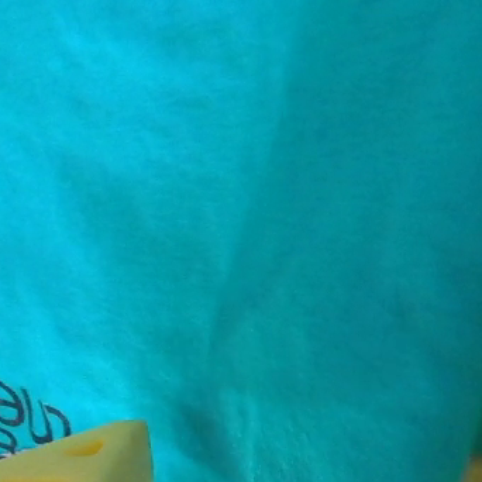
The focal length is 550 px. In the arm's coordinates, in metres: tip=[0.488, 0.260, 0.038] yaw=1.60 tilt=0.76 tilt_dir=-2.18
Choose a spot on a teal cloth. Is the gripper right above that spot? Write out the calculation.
Teal cloth: pixel (212, 169)
Going straight down, the gripper lands at: (268, 442)
Offset right in the image ≈ -0.014 m
Offset up in the image ≈ 0.047 m
Image right, in the arm's axes = (cos(yaw), sin(yaw)) = (cos(1.60), sin(1.60)) = (-0.029, 1.000)
Image up, in the arm's axes = (-sin(yaw), cos(yaw)) = (-1.000, -0.029)
Move = offset right × image right + offset up × image up = -0.014 × (-0.029, 1.000) + 0.047 × (-1.000, -0.029) = (-0.047, -0.015) m
New position = tip + move = (0.488, 0.260) + (-0.047, -0.015) = (0.441, 0.245) m
Length of the move = √((-0.047)² + (-0.015)²) = 0.049 m
Lined up (within 0.02 m)? 0.049 ≥ 0.02, so no
